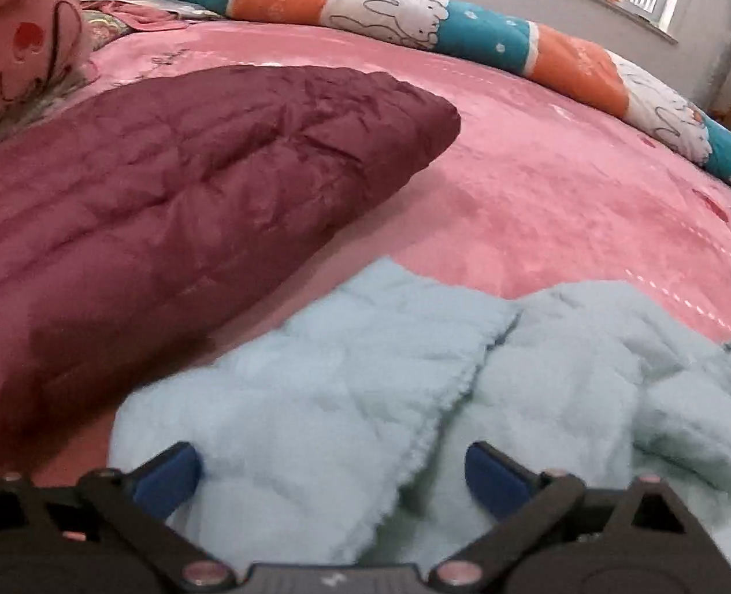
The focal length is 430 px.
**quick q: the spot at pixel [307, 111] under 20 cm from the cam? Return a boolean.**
False

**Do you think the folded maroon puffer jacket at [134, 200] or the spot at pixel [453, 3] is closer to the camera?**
The folded maroon puffer jacket at [134, 200].

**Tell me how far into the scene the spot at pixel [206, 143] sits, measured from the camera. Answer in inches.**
Roughly 9 in.

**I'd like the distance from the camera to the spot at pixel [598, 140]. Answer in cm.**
Roughly 60 cm.

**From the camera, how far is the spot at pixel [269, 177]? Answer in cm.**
Roughly 24 cm.

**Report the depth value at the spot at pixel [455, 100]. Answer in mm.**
Roughly 552 mm.

